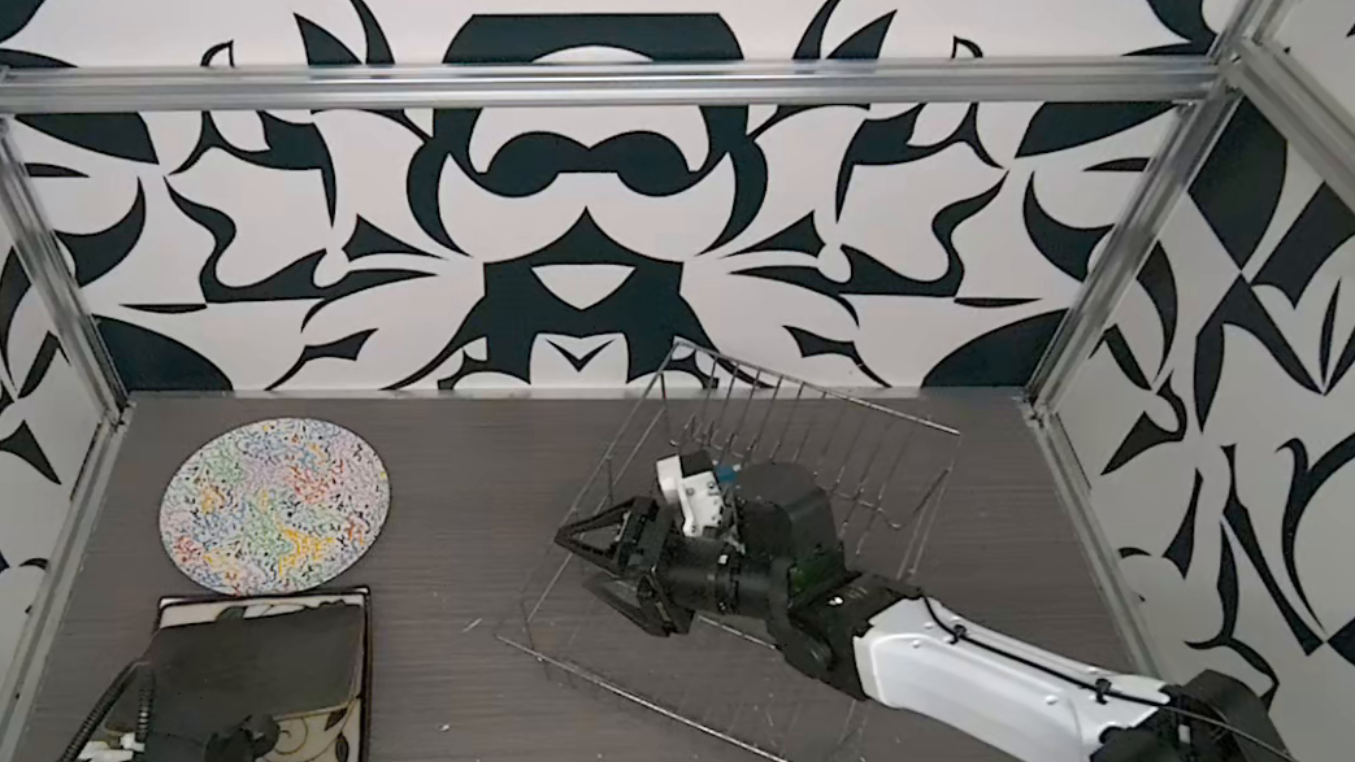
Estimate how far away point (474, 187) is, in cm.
107.1
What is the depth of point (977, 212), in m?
1.100
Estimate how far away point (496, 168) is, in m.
1.052
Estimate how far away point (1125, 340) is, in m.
1.141
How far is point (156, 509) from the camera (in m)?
1.117
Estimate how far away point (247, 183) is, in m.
1.062
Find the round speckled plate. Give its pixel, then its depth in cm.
(261, 506), 112.8 cm
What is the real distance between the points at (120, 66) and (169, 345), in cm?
34.8
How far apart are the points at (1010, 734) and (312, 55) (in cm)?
84.0
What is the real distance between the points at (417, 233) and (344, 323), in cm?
16.0
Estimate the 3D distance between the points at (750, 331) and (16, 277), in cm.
84.9
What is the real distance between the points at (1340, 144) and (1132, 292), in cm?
32.9
